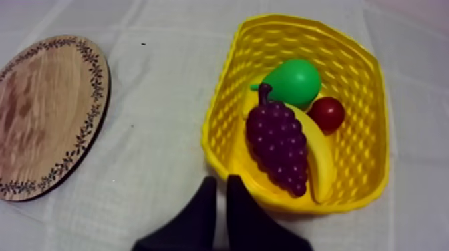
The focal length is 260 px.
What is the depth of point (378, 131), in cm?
24.8
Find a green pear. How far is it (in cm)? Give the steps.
Location: (294, 81)
Opposite edges: (276, 67), (311, 102)
Size in the image = √((311 - 276)² + (102 - 67)²) = 49 px
Physical size ≈ 6.3 cm
Distance = focal length · physical size / size in the image = 260 · 6.3 / 49 = 33.4 cm
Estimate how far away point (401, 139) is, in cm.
34.1
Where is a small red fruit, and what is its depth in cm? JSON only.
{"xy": [327, 113], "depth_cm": 30.9}
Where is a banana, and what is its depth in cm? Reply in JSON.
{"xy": [323, 160], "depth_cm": 28.6}
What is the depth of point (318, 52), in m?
0.322
